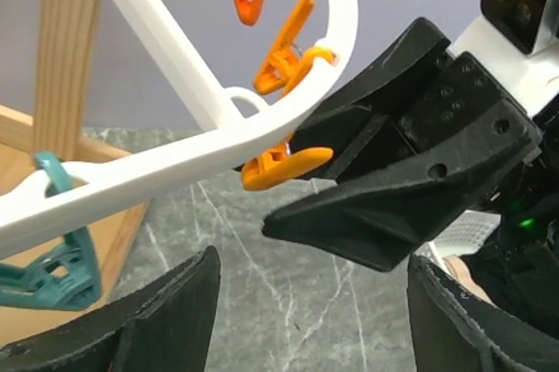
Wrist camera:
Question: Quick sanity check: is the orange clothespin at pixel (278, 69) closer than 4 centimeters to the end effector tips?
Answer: no

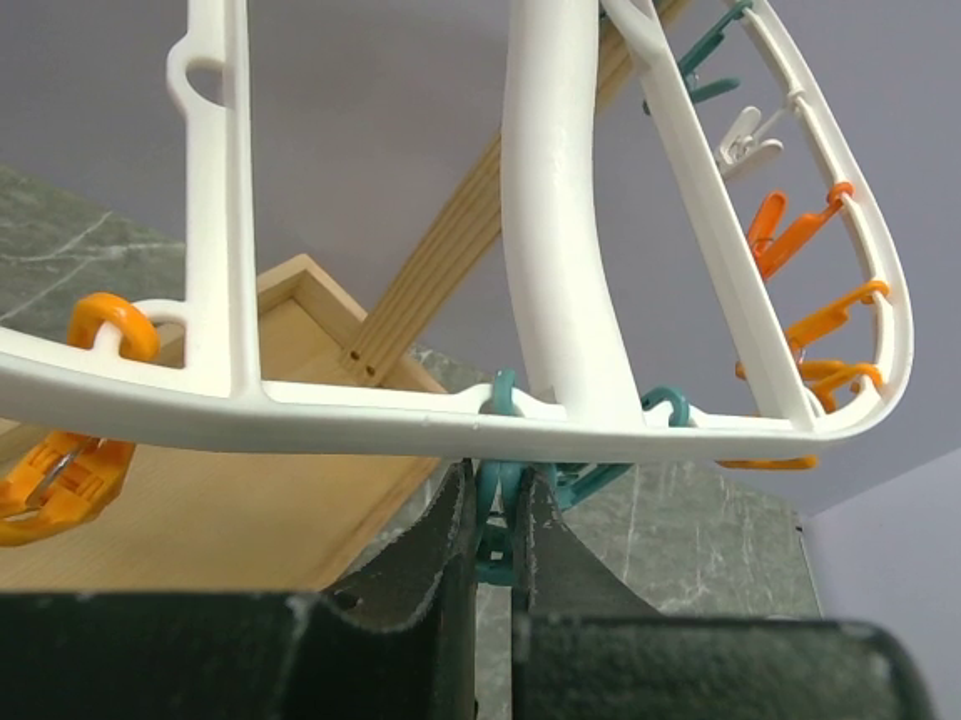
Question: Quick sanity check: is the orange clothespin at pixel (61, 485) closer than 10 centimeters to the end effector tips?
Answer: yes

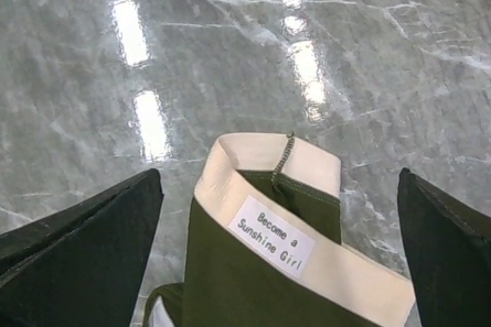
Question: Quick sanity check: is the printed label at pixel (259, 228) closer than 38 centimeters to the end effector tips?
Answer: yes

